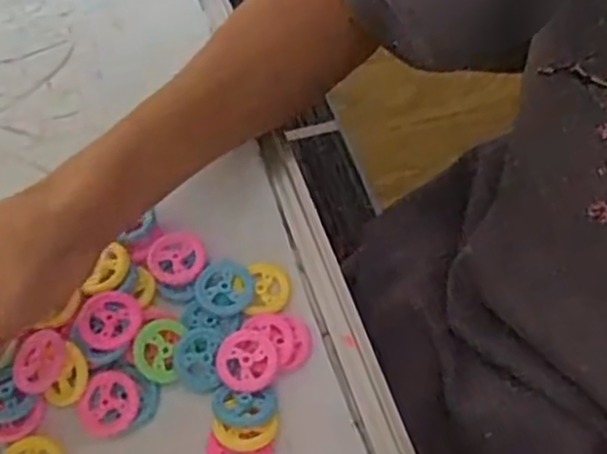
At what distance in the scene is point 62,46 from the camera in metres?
0.47

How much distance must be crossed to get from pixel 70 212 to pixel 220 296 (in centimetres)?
8.9

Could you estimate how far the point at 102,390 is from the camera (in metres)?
0.35

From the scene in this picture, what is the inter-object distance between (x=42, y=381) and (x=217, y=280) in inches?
3.75

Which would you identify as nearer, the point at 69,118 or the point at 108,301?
the point at 108,301

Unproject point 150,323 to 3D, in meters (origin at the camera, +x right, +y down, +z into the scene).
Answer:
(-0.074, 0.047, 0.355)

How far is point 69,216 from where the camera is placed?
1.036 feet

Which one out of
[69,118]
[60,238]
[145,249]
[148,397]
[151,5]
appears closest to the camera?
[60,238]

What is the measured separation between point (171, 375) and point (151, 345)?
0.02 metres

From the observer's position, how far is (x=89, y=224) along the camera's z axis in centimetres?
32.4

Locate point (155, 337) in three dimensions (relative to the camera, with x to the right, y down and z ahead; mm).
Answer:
(-72, 53, 354)

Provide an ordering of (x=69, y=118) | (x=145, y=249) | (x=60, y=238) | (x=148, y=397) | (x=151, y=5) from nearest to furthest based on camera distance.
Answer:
(x=60, y=238), (x=148, y=397), (x=145, y=249), (x=69, y=118), (x=151, y=5)

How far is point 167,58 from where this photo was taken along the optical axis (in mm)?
464

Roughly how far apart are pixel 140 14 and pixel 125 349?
0.24 meters

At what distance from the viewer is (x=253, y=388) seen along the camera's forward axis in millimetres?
348

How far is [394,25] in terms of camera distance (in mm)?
422

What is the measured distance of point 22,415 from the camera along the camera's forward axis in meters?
0.34

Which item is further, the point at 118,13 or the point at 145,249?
the point at 118,13

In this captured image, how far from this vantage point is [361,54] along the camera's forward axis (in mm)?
419

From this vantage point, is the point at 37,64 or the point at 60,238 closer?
the point at 60,238

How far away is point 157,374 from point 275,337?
0.06 m

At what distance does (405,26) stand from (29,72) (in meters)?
0.23

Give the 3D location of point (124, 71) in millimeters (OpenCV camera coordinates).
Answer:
(-110, -96, 457)
